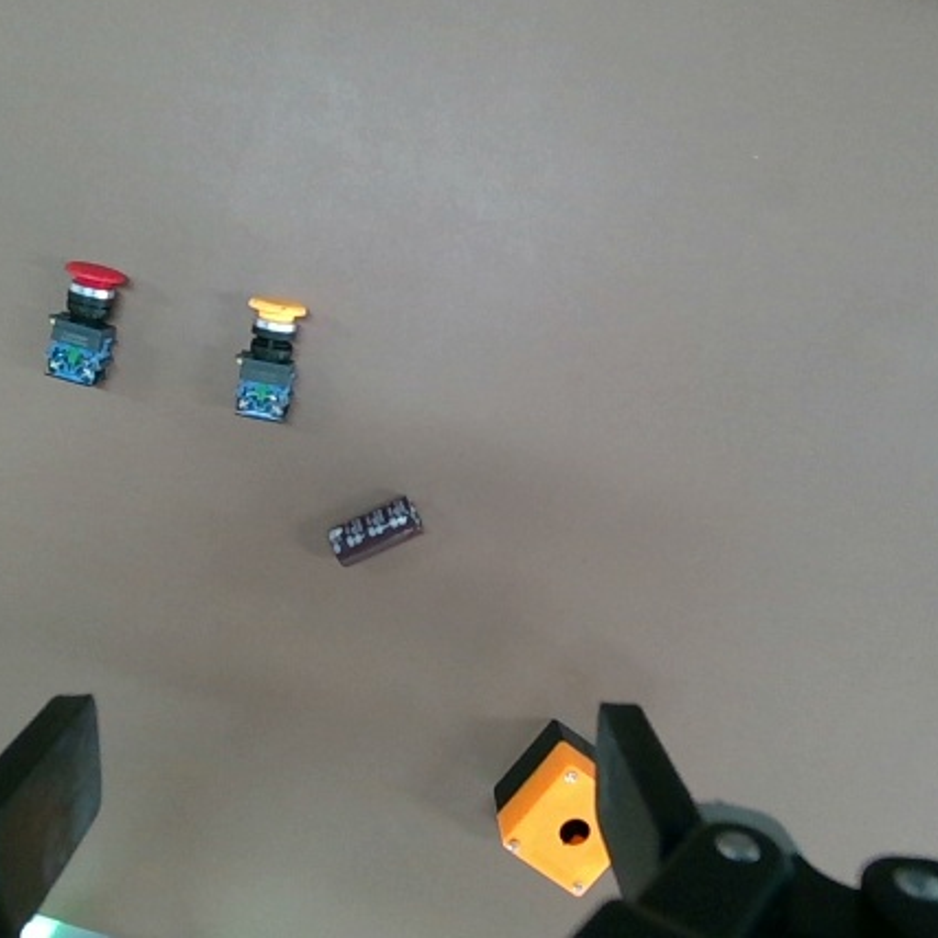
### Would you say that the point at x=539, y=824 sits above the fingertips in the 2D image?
No.

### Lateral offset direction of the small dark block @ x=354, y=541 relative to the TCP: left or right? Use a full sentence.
Horizontally, the small dark block @ x=354, y=541 is offset from the gripper to the left.

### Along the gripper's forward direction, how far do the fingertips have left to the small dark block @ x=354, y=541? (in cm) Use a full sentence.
In the gripper's forward direction, the gap from the tips to the small dark block @ x=354, y=541 measures 42.4 cm.

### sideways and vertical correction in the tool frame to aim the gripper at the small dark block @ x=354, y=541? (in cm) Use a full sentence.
To center the small dark block @ x=354, y=541 on the tool axis, the gripper moves 2.5 cm to the left and 7.8 cm down.

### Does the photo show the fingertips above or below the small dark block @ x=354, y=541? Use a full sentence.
In the photo, the fingertips are below the small dark block @ x=354, y=541.

